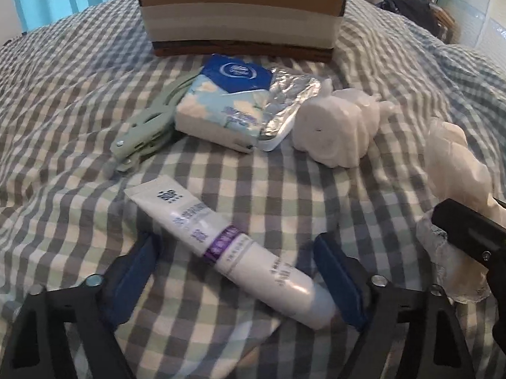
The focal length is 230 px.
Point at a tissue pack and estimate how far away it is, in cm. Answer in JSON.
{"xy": [221, 108], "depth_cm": 13.0}
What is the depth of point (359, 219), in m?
0.12
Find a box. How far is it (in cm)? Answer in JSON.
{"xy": [252, 2], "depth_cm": 16.6}
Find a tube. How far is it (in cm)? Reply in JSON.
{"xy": [264, 275], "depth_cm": 8.4}
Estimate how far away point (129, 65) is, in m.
0.22
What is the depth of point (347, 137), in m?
0.11
